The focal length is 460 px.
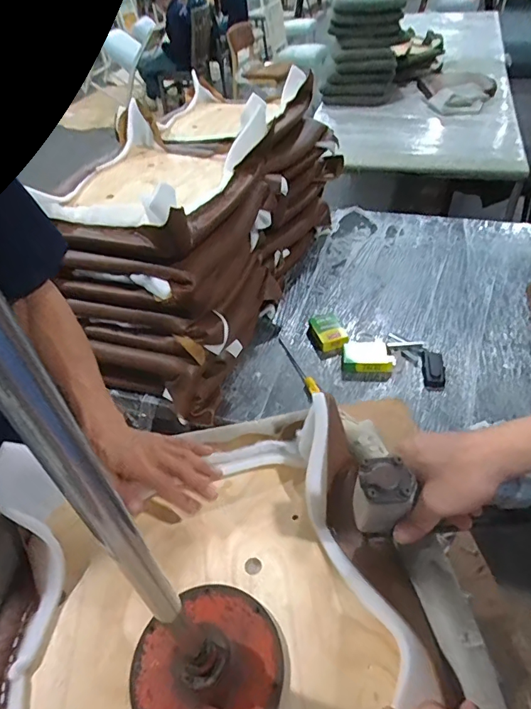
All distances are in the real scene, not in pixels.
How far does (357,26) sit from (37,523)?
247.3cm

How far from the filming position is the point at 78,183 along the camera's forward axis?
109.4 centimetres

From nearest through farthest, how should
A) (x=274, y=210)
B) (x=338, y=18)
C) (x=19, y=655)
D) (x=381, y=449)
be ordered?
(x=19, y=655) < (x=381, y=449) < (x=274, y=210) < (x=338, y=18)

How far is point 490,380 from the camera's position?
3.643 ft

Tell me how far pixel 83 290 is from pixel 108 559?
0.647 meters

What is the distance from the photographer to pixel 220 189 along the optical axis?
979 mm

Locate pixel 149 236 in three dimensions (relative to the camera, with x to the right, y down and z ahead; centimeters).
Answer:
(-22.3, -22.6, 87.7)

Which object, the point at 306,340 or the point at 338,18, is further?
the point at 338,18

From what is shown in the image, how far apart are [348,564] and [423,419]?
2.042ft

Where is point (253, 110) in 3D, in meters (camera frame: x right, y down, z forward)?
(-0.029, -0.576, 1.084)

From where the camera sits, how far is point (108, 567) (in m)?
0.521

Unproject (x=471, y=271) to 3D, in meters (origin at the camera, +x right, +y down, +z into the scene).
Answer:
(0.635, -0.256, 1.413)

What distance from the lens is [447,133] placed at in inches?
94.58

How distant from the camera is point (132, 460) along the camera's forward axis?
1.740 feet

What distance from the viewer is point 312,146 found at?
4.585 ft

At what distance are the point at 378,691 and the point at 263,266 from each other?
40.12 inches

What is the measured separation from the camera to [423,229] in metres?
1.587

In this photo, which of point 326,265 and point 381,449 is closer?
point 381,449

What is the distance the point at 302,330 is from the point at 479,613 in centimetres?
87.6

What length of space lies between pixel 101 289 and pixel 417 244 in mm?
1043

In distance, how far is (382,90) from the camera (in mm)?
2509

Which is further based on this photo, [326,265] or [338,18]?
[338,18]

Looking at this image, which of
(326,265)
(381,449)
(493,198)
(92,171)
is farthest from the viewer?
(493,198)
